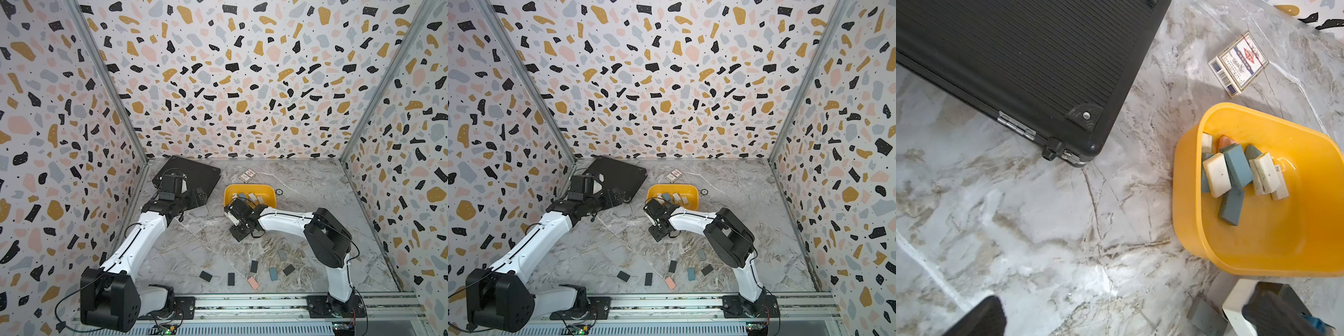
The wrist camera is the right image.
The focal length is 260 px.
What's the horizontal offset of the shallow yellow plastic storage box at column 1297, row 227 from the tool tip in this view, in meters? 0.237 m right
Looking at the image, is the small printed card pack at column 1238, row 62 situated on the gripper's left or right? Right
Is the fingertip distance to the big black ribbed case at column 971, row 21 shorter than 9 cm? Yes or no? No
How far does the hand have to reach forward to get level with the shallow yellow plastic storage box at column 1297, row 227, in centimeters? Approximately 22.7 cm
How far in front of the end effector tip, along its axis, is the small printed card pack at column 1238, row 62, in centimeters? Approximately 32.2 cm
